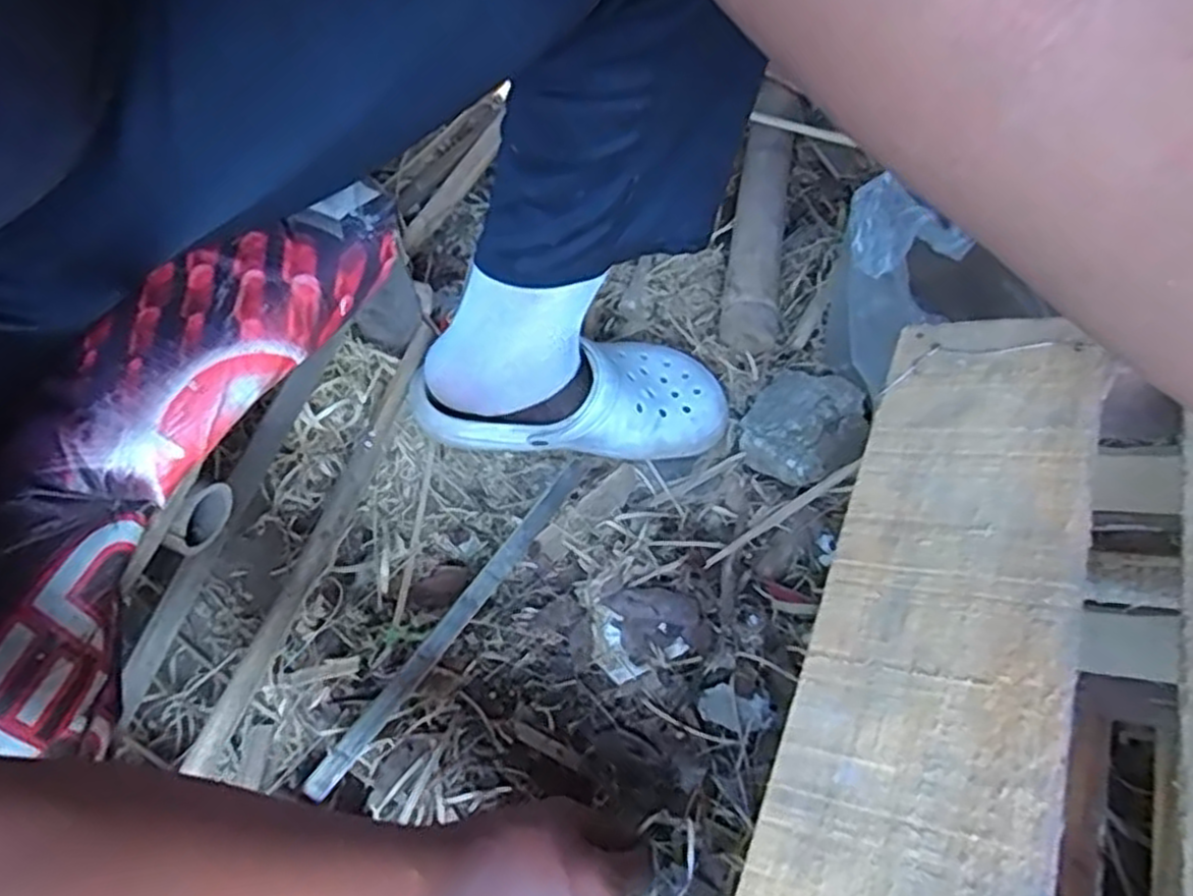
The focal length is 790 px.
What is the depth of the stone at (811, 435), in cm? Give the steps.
Opposite edges: (740, 428), (869, 428)
Actual size ≈ 11.4 cm
Size in the image = 869 - 740 = 129 px
Distance = focal length · actual size / size in the image = 790 · 11.4 / 129 = 69.8 cm
